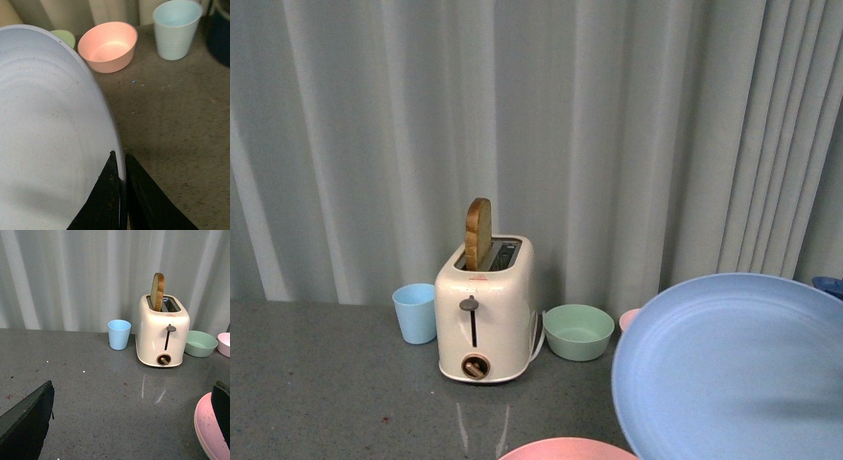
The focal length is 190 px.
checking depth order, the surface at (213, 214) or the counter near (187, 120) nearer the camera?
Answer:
The surface at (213, 214).
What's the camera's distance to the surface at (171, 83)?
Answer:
Approximately 13.7 inches.
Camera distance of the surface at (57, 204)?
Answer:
Approximately 4.7 inches.
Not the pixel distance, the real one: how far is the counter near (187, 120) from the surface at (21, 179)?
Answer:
Approximately 9.8 inches.
